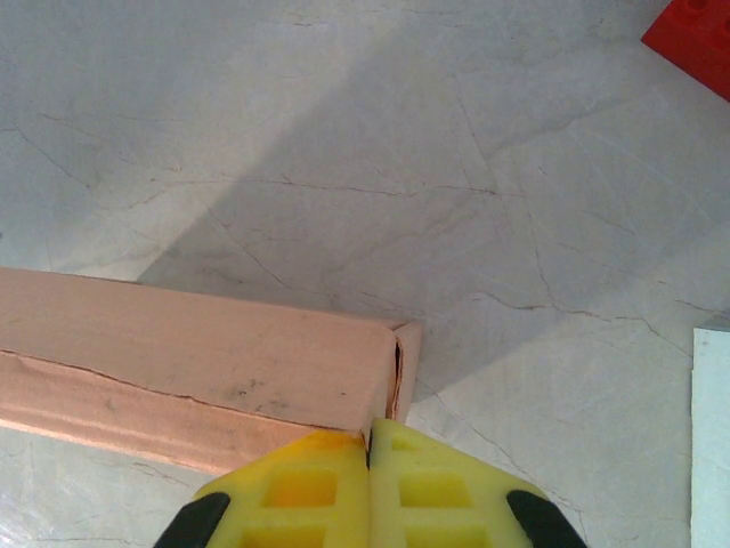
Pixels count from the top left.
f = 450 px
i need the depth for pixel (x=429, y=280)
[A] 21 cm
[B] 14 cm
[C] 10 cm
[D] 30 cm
[A] 21 cm
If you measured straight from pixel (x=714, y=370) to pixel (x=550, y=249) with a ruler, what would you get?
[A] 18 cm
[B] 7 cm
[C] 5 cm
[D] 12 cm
[B] 7 cm
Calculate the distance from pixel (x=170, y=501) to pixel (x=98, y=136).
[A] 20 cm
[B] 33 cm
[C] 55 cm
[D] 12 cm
[A] 20 cm
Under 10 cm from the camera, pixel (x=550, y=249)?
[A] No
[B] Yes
[A] No
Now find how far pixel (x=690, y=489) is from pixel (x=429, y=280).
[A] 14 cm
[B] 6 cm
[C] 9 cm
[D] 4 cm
[A] 14 cm
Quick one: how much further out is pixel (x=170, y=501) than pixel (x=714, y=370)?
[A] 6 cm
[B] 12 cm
[A] 6 cm
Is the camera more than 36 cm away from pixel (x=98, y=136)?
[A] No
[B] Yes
[A] No
